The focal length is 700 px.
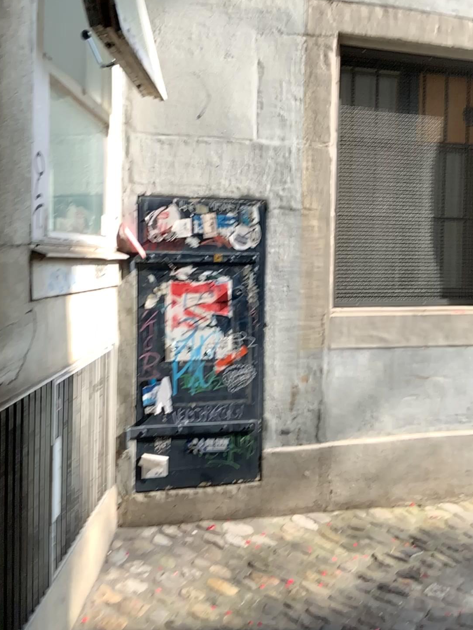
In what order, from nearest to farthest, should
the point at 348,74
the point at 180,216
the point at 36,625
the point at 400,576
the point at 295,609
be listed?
the point at 36,625, the point at 295,609, the point at 400,576, the point at 180,216, the point at 348,74

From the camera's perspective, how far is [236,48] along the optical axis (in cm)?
299

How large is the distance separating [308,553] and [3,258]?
186 centimetres

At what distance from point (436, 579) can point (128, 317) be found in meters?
1.59

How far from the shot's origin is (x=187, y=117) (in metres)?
2.94

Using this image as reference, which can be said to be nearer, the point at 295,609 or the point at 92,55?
the point at 295,609

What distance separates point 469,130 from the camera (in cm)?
367

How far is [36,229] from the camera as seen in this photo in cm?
188

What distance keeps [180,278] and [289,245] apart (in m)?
0.53

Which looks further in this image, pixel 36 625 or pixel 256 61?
pixel 256 61

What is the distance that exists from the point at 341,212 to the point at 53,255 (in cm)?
169

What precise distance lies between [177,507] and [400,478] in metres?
1.12

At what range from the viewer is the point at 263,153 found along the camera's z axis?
121 inches

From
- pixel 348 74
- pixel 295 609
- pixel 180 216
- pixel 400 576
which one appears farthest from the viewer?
pixel 348 74

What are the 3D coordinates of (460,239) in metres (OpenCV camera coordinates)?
(1.14, -0.39, 3.58)

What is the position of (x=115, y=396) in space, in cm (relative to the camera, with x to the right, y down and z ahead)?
(-50, 34, 291)

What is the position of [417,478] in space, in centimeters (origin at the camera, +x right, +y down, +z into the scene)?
(88, 79, 348)

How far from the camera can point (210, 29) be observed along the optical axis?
2.94 metres

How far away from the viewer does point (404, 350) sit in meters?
3.43

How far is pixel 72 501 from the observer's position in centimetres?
228

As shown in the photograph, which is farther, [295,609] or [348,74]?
[348,74]

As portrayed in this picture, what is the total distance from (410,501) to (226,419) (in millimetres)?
1030

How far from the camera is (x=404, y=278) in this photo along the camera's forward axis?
3522 mm
